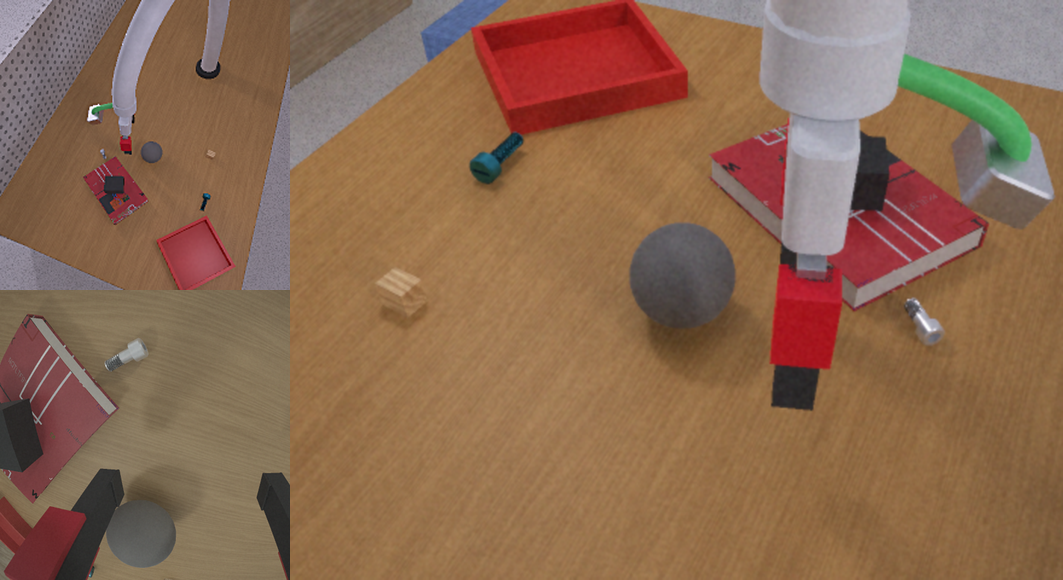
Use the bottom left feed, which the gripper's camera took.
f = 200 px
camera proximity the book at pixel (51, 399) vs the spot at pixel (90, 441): the book at pixel (51, 399)
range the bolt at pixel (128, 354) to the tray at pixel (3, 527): 43.9 centimeters
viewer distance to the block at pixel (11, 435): 13.4 centimeters
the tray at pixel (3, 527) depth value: 32.4 centimeters
